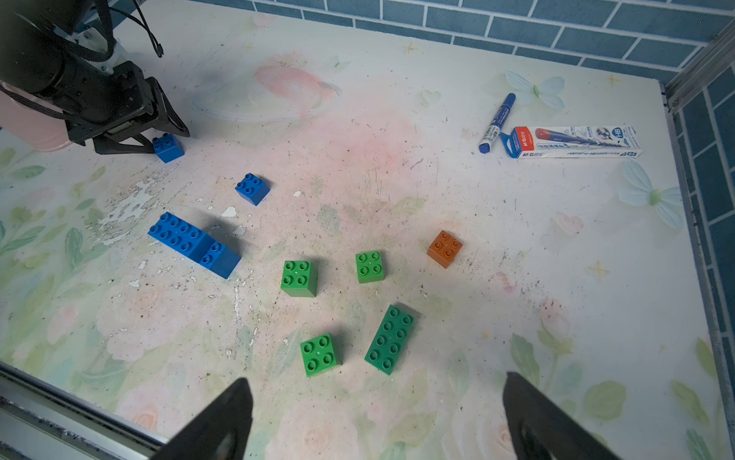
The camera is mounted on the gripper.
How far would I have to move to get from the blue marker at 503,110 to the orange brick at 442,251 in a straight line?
Estimated: 255 mm.

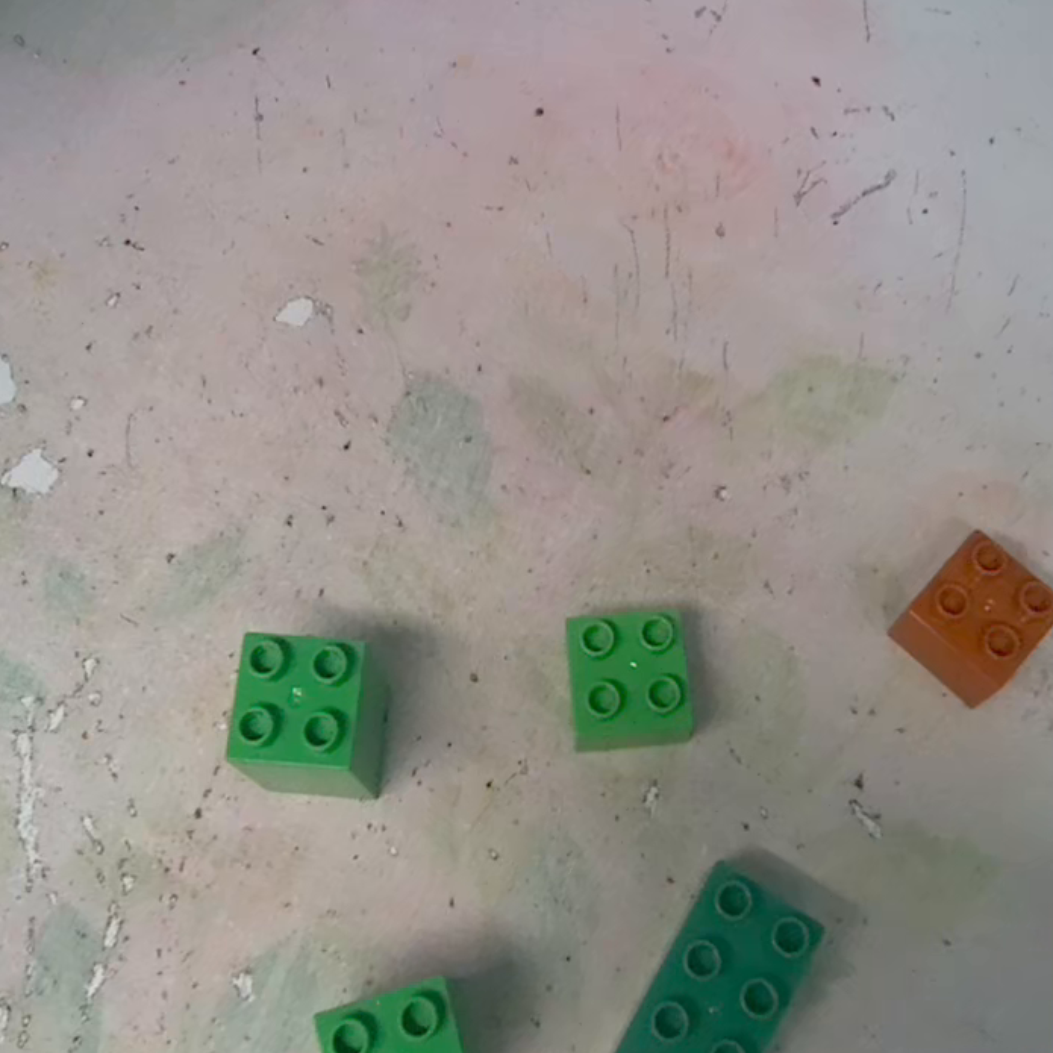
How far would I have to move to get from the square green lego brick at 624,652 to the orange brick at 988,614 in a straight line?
Estimated: 98 mm.

